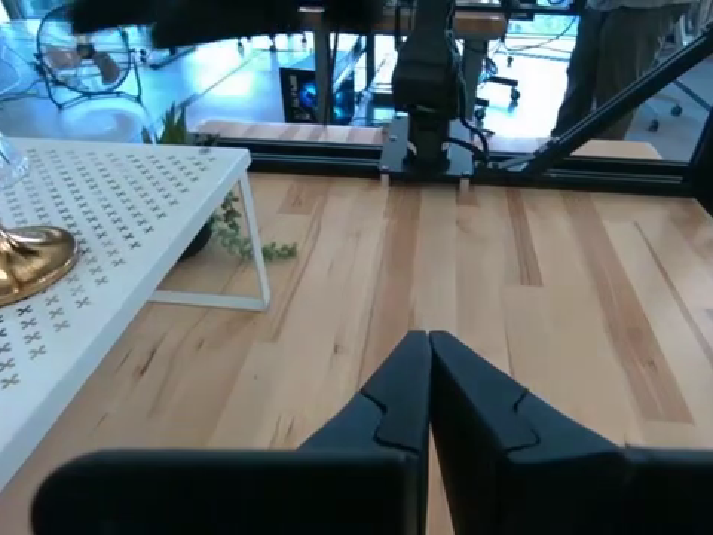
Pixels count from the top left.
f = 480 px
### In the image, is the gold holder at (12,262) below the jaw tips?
No

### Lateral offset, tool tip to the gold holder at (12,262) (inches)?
Left: 8 in

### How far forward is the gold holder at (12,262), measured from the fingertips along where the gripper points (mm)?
Roughly 127 mm

